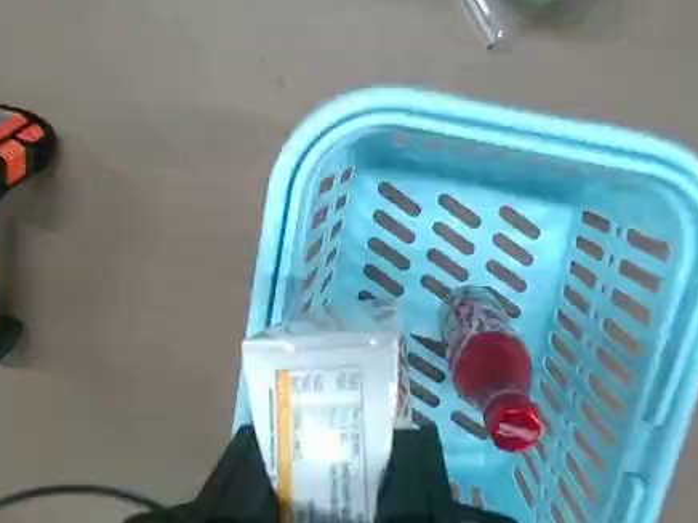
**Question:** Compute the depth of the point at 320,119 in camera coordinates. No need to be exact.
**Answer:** ~292 mm

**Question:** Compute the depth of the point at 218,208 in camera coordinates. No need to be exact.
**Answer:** ~488 mm

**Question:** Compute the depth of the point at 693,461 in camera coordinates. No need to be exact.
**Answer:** ~508 mm

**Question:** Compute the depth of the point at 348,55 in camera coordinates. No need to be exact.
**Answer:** ~455 mm

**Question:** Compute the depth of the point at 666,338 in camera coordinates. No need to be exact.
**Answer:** ~318 mm

